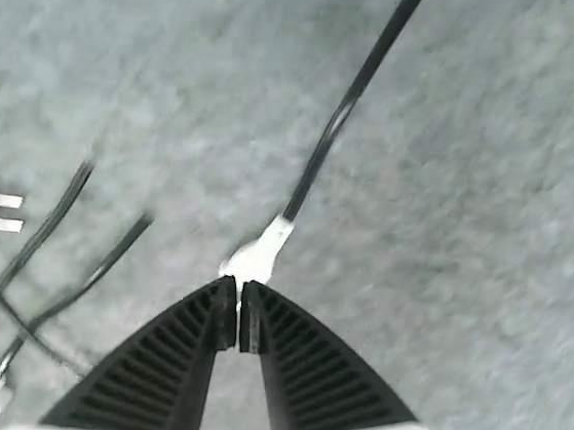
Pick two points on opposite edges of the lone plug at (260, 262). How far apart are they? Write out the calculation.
True size ≈ 2.0 cm
Edge pixels: (243, 246), (272, 274)
Apparent size = √((272 - 243)² + (274 - 246)²) = 40 px
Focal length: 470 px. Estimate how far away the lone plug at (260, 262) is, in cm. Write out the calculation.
Distance = focal length · true size / apparent size = 470 · 2.0 / 40 = 23.5 cm
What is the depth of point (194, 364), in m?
0.096
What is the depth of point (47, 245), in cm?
23.3
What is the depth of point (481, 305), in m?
0.231
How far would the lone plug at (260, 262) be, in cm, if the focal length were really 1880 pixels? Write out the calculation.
Distance = focal length · true size / apparent size = 1880 · 2.0 / 40 = 94.0 cm
